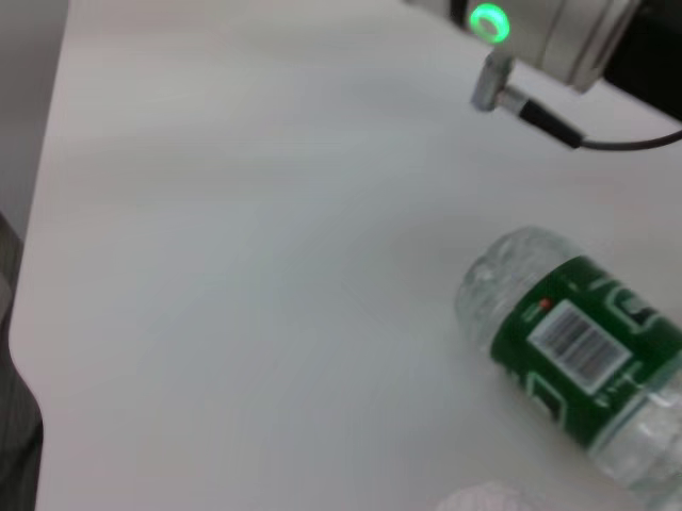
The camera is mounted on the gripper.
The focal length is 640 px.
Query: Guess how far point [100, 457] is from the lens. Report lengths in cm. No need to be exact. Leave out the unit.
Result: 29
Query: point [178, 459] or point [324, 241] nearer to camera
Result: point [178, 459]
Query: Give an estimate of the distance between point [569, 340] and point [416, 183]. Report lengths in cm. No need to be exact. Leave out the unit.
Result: 16
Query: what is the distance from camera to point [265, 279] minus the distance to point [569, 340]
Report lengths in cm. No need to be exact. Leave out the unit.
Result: 10
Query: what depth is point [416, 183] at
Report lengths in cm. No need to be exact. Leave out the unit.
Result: 38
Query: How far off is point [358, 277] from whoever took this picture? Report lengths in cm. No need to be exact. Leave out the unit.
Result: 34
